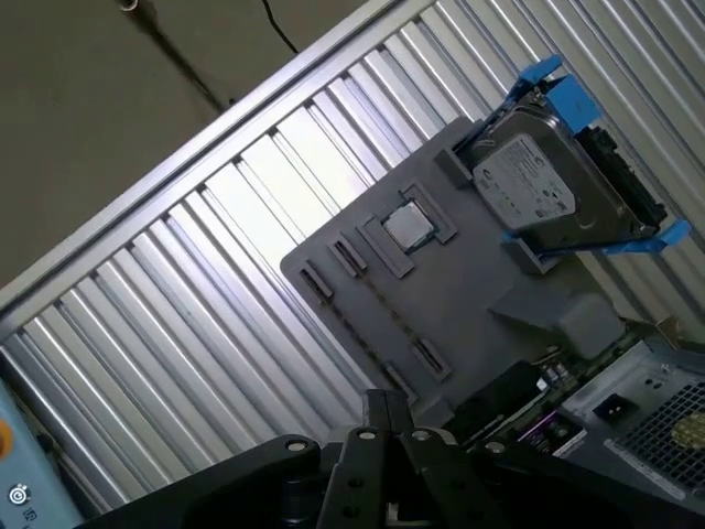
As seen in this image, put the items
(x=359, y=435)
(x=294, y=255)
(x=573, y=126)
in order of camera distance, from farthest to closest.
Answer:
(x=294, y=255) > (x=573, y=126) > (x=359, y=435)

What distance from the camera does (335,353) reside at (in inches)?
14.77

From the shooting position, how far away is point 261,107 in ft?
1.222

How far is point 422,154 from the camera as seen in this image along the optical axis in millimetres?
367

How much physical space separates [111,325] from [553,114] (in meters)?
0.369

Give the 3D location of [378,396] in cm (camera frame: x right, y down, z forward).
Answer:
(0.9, 4.6, 15.8)

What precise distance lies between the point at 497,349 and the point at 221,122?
0.994 ft

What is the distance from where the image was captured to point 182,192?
1.214 feet

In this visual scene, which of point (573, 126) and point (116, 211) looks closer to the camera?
point (573, 126)

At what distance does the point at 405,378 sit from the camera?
0.370m

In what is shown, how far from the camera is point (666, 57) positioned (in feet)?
1.231

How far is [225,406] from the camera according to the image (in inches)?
14.74

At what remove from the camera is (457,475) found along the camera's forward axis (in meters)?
0.092

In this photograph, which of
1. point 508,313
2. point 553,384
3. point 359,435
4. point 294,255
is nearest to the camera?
point 359,435

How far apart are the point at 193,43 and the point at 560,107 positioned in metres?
0.570

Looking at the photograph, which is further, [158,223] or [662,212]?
[158,223]

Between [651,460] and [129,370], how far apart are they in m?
0.401

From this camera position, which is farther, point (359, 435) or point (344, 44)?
point (344, 44)

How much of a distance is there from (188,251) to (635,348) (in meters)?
0.396

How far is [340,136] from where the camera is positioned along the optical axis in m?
0.372

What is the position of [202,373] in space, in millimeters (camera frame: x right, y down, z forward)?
(-130, 89, 374)

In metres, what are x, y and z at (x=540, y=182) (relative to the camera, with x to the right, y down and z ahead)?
(0.118, -0.055, 0.273)

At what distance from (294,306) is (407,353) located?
0.103m
